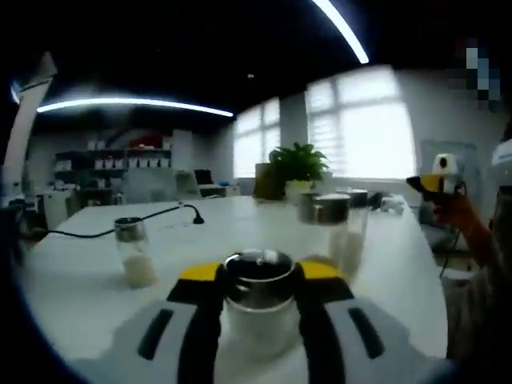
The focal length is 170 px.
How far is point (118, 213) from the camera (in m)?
0.55
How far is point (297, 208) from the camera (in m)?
0.81
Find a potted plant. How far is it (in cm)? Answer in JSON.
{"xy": [299, 166], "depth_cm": 97.5}
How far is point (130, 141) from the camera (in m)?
3.69
